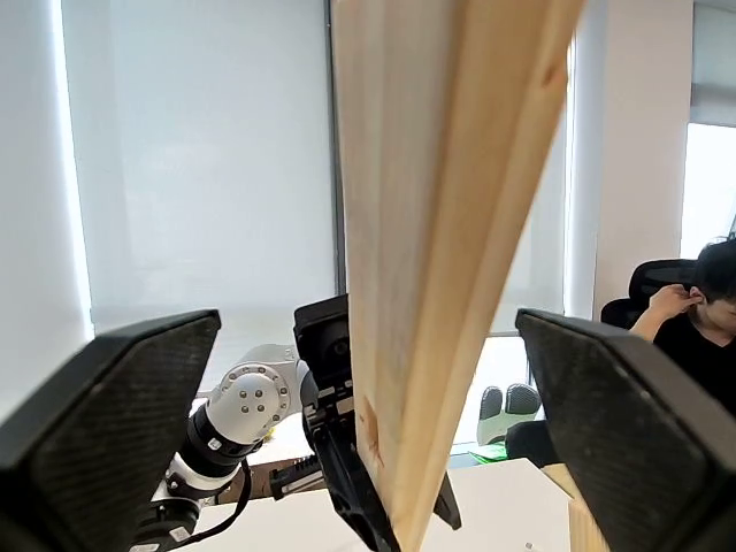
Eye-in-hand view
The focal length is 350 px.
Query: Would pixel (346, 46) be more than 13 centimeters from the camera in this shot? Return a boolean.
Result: False
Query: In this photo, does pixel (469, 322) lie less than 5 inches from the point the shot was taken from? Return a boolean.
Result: True
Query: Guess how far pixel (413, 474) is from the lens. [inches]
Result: 5.0 inches.
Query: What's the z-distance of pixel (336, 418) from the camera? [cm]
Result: 23.1 centimeters.
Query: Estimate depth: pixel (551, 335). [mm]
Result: 79 millimeters.
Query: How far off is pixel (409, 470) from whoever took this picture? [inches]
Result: 5.0 inches.
